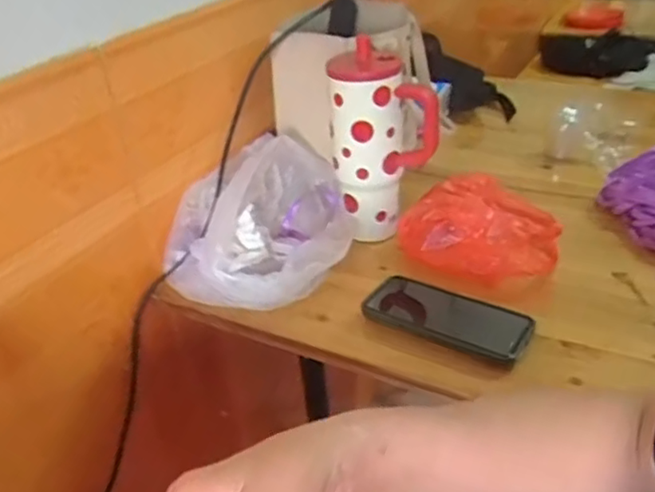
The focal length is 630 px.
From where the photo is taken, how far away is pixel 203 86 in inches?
30.46

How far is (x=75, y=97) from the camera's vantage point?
0.601 meters

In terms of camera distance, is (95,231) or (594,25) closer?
(95,231)

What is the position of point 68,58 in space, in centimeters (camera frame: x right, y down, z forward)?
(-23.8, -17.1, 57.7)

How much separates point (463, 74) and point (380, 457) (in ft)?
3.004

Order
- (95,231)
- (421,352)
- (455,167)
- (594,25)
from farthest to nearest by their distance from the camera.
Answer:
(594,25), (455,167), (95,231), (421,352)

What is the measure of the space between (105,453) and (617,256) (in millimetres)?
629

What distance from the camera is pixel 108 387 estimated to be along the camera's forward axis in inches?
27.94

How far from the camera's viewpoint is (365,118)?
2.258 feet

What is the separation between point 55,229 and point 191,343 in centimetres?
32.8

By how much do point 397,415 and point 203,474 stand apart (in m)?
0.115

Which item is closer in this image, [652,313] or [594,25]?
[652,313]

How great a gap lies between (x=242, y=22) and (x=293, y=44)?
6.83 inches

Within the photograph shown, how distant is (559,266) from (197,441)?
0.549 m

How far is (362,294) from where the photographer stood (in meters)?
0.694

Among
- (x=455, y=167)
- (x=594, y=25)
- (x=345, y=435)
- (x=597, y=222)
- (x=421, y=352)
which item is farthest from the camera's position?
(x=594, y=25)

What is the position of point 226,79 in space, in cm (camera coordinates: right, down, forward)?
(-13.1, -21.6, 81.6)

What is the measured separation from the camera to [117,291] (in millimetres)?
714

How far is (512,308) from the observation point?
2.165 feet

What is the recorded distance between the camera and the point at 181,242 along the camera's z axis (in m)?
0.753

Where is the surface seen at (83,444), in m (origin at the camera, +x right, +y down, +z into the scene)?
(-0.275, 0.223, 0.709)

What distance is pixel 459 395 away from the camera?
56.6 centimetres

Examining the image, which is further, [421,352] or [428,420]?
[421,352]
